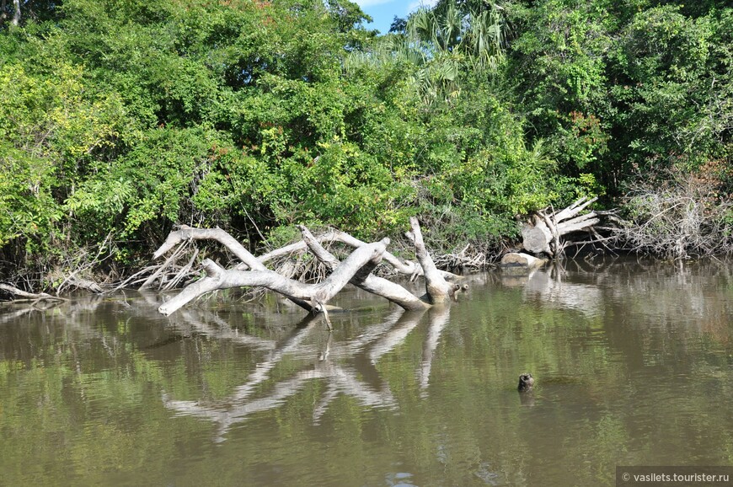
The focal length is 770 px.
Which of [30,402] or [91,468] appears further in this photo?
[30,402]

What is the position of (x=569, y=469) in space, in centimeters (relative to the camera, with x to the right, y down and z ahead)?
(151, 168, 569)

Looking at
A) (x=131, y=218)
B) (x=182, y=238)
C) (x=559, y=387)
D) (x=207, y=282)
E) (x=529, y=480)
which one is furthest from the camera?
(x=131, y=218)

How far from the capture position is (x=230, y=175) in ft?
57.2

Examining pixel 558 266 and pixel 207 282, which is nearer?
pixel 207 282

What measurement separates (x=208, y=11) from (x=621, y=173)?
1204 centimetres

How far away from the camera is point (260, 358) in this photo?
986 centimetres

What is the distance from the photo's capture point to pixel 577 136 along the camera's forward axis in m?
20.7

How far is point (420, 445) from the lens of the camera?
630cm

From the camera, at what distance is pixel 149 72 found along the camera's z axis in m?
17.7

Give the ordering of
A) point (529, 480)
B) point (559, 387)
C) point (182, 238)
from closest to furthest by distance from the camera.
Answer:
1. point (529, 480)
2. point (559, 387)
3. point (182, 238)

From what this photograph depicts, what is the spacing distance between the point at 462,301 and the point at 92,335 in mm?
6429

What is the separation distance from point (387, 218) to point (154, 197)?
17.0 feet

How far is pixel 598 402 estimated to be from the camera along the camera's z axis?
7176mm

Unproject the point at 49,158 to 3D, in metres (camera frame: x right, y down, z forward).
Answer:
(-6.63, -1.77, 15.99)

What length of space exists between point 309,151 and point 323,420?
11447 millimetres

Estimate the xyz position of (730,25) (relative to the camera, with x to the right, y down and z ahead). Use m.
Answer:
(8.70, -5.20, 18.27)

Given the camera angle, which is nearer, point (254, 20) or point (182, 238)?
point (182, 238)

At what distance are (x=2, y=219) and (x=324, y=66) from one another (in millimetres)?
8020

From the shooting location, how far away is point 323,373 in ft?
29.0

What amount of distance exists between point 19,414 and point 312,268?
8.52m

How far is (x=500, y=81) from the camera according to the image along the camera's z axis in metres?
22.4

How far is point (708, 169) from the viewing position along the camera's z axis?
61.0ft
